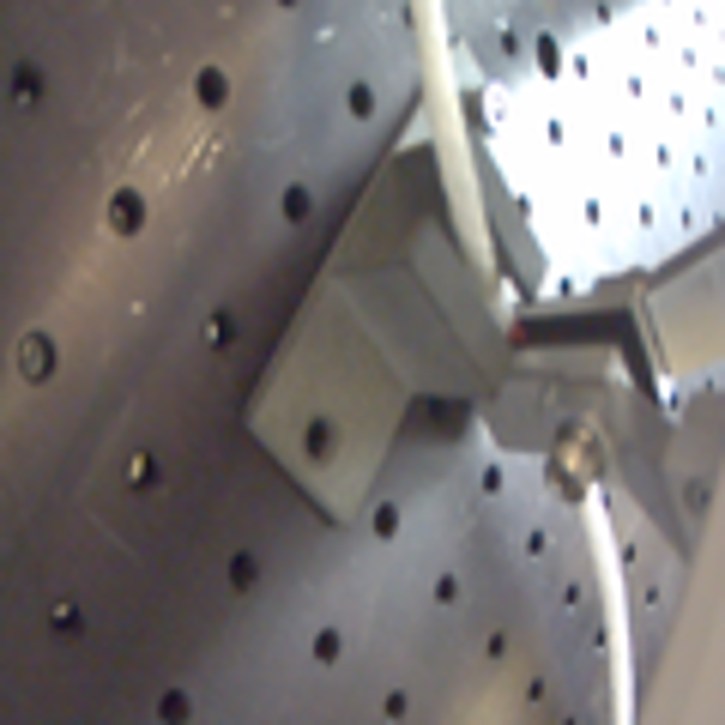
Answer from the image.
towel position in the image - not in the image
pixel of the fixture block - (x=377, y=329)
